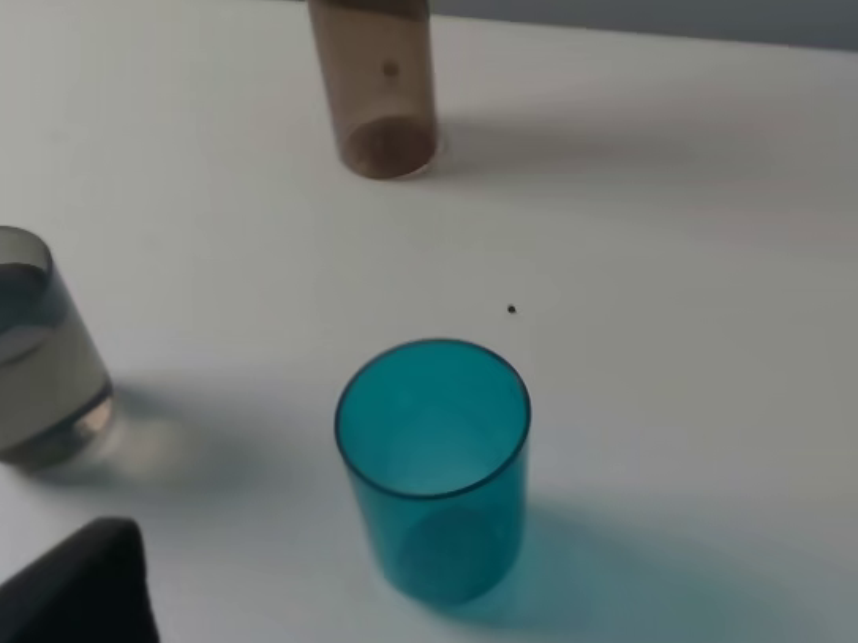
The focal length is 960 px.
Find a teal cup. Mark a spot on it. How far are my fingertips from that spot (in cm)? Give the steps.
Where the fingertips would meet: pixel (508, 541), depth ~ 12.0 cm
Teal cup: pixel (435, 466), depth ~ 41.4 cm
Ahead = object depth - fingertip depth = 41.4 - 12.0 = 29.4 cm
Right of the fingertips ~ -2.5 cm
Down from the fingertips ~ 4.1 cm
Total distance = sqrt(ahead**2 + right**2 + down**2) = sqrt(29.4**2 + (-2.5)**2 + 4.1**2) = 29.8 cm
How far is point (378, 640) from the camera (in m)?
0.38
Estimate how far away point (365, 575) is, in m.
0.40
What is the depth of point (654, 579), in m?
0.40
